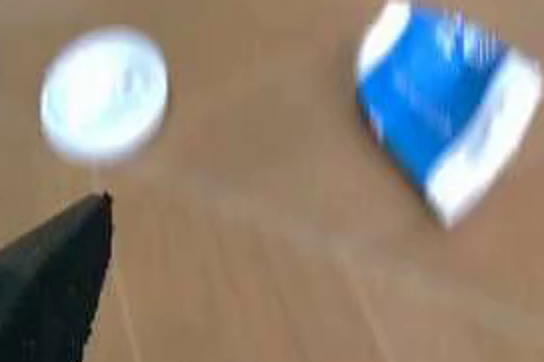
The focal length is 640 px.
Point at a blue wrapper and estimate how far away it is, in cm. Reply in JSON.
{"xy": [449, 107], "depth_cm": 45.0}
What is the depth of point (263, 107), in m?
0.49
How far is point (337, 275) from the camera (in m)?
0.42
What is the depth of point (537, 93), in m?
0.45
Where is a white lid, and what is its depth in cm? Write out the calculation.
Pixel: (107, 97)
Edges: (41, 94), (169, 94)
Span in pixels = 169 − 41 = 128 px
Actual span ≈ 9.5 cm
Distance from the camera = focal length × actual span ÷ span in pixels = 640 × 9.5 ÷ 128 = 47.5 cm
